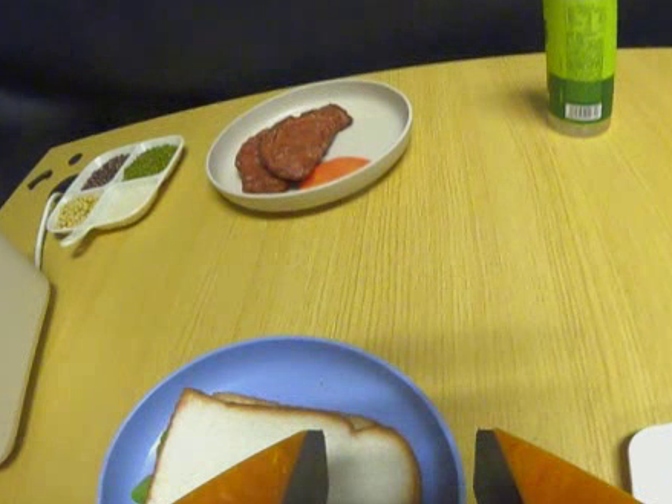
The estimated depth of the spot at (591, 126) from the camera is 14.8 in.
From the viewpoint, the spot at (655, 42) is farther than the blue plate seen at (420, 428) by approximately 12.4 in.
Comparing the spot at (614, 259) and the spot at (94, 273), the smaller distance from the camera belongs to the spot at (614, 259).
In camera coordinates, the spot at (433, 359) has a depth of 11.1 in.
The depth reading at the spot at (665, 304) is 10.0 in.
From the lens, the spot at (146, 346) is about 13.5 in away.
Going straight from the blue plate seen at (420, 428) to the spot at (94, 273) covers 13.3 in.
